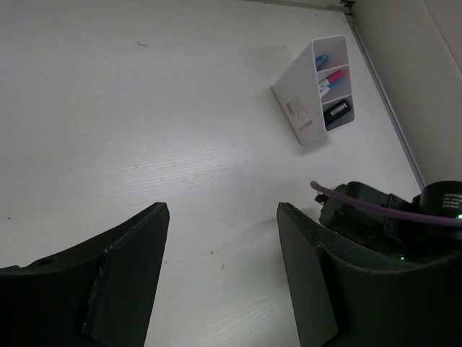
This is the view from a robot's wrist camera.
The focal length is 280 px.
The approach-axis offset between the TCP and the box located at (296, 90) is 38 cm.
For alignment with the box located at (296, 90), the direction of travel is right.
